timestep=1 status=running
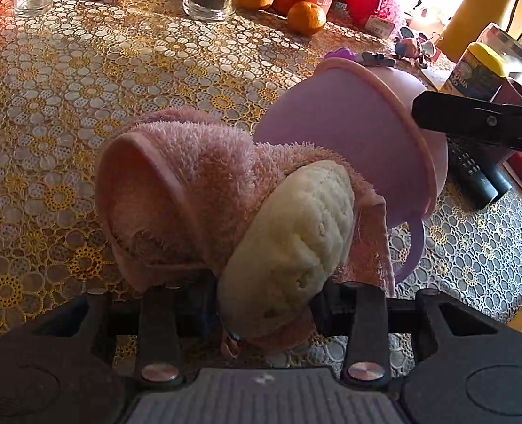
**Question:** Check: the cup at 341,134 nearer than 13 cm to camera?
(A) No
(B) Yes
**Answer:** (A) No

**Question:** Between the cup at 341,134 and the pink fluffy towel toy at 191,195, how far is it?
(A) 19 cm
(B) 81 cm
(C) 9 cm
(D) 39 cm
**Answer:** (C) 9 cm

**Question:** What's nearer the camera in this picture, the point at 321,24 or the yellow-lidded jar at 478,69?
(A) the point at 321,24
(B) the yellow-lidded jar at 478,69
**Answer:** (B) the yellow-lidded jar at 478,69

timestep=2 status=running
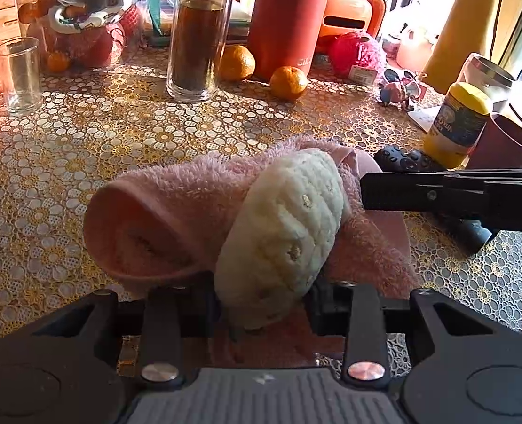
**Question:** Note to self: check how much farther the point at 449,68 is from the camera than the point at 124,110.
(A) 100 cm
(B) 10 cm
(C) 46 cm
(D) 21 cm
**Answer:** (C) 46 cm

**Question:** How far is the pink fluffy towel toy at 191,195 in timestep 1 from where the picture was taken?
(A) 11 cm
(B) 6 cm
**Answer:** (A) 11 cm

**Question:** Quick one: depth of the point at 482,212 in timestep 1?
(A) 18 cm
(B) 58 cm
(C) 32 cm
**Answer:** (C) 32 cm

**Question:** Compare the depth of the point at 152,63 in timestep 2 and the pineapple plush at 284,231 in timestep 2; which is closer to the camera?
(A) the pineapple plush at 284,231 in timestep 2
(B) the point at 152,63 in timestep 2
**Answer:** (A) the pineapple plush at 284,231 in timestep 2

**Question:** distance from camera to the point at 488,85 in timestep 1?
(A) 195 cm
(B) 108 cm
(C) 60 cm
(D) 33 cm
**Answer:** (D) 33 cm

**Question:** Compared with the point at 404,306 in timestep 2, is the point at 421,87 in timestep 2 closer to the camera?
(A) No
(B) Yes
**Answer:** (A) No

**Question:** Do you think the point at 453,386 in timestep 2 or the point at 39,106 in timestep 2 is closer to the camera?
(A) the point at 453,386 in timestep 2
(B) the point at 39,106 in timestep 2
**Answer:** (A) the point at 453,386 in timestep 2

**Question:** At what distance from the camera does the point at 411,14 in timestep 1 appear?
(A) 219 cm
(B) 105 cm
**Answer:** (A) 219 cm

